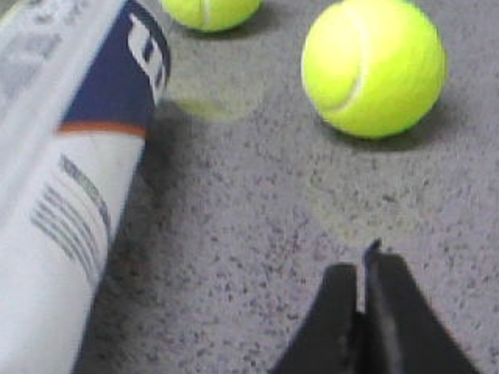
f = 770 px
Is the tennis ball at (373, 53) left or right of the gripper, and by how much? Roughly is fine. 4 millimeters to the right
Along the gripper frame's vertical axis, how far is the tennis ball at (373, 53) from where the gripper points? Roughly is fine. 24 millimeters down
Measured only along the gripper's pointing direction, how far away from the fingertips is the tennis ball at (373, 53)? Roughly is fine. ~220 millimeters
